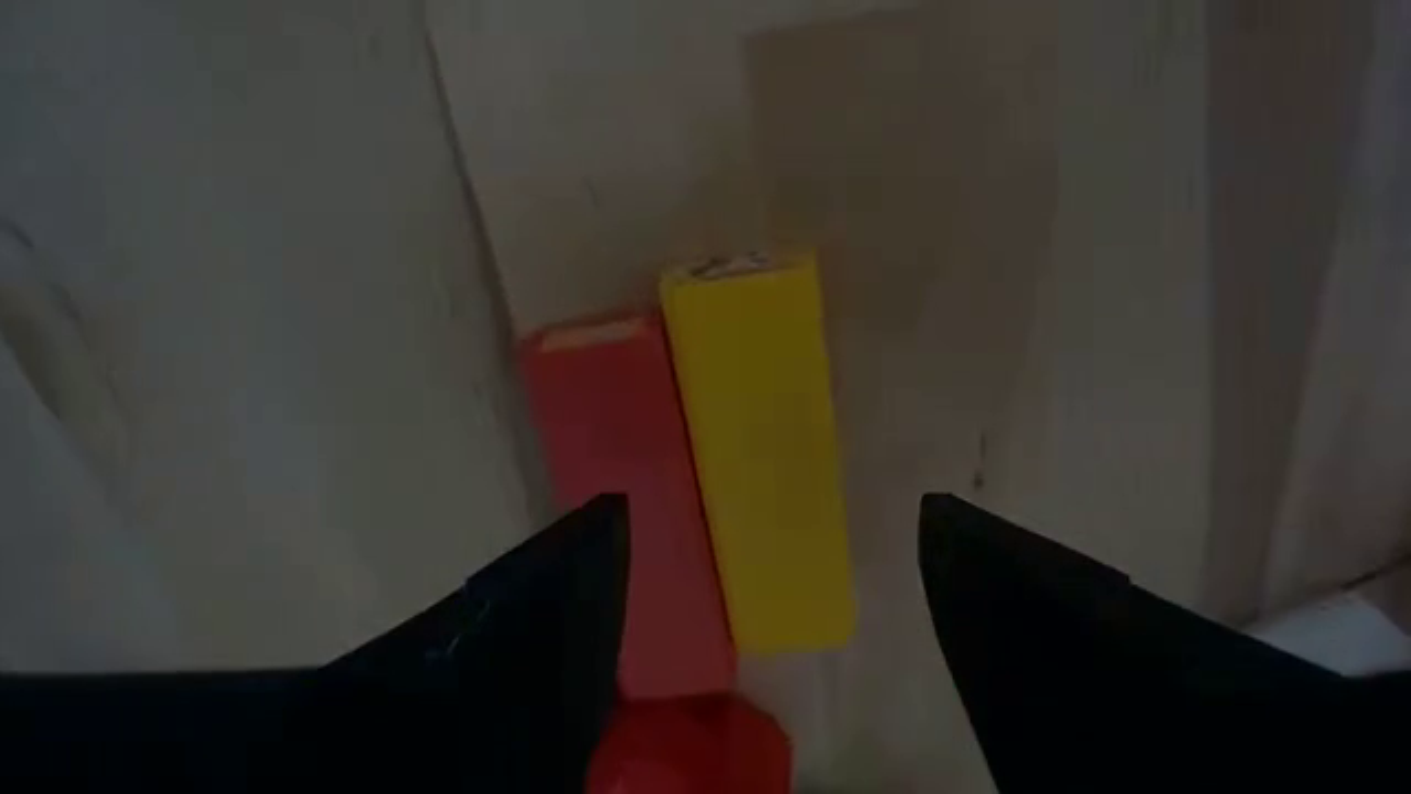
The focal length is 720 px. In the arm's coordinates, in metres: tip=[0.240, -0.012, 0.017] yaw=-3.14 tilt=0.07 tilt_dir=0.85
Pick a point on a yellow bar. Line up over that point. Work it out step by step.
Yellow bar: at (759, 451)
Spot straight below the gripper: (777, 471)
Offset right in the image ≈ -0.004 m
Offset up in the image ≈ 0.004 m
Image right, in the arm's axes = (cos(yaw), sin(yaw)) = (cos(-3.14), sin(-3.14)) = (-1.000, -0.002)
Image up, in the arm's axes = (-sin(yaw), cos(yaw)) = (0.002, -1.000)
Move = offset right × image right + offset up × image up = -0.004 × (-1.000, -0.002) + 0.004 × (0.002, -1.000) = (0.004, -0.004) m
Goal = tip + move = (0.240, -0.012) + (0.004, -0.004) = (0.244, -0.016) m
Length of the move = √(0.004² + (-0.004)²) = 0.006 m
Lined up already (within 0.02 m)? 0.006 < 0.02, so yes
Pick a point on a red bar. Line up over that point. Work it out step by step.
Red bar: at (640, 448)
Spot straight below the gripper: (777, 471)
Offset right in the image ≈ -0.024 m
Offset up in the image ≈ 0.004 m
Image right, in the arm's axes = (cos(yaw), sin(yaw)) = (cos(-3.14), sin(-3.14)) = (-1.000, -0.002)
Image up, in the arm's axes = (-sin(yaw), cos(yaw)) = (0.002, -1.000)
Move = offset right × image right + offset up × image up = -0.024 × (-1.000, -0.002) + 0.004 × (0.002, -1.000) = (0.024, -0.004) m
Goal = tip + move = (0.240, -0.012) + (0.024, -0.004) = (0.264, -0.016) m
Length of the move = √(0.024² + (-0.004)²) = 0.024 m
Lined up already (within 0.02 m)? 0.024 ≥ 0.02, so no
